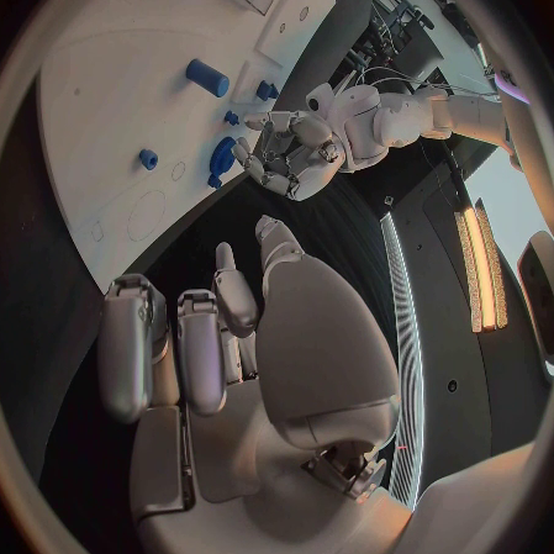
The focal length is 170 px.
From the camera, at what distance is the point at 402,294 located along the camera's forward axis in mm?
1768

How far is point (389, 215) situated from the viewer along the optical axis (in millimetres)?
2692

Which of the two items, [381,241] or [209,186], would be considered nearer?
[209,186]

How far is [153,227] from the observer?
7.78 inches

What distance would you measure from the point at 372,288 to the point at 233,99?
158.4 centimetres

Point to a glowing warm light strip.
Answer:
(476, 263)

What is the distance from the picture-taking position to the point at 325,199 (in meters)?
1.453

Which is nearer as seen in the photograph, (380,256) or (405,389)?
(405,389)

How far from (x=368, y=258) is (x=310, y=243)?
3.153 feet

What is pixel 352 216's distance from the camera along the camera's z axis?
69.30 inches

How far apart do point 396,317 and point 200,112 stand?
2.153 metres

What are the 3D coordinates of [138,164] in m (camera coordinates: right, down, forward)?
(-0.131, -0.087, 0.111)

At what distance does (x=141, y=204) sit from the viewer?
0.483ft

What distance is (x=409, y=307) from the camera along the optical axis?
5.384ft

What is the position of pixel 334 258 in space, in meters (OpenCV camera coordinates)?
(0.420, -0.109, 1.162)

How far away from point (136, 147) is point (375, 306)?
1.633 meters

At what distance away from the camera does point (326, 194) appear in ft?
4.999

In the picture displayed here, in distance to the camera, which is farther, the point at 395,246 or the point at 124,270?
the point at 395,246
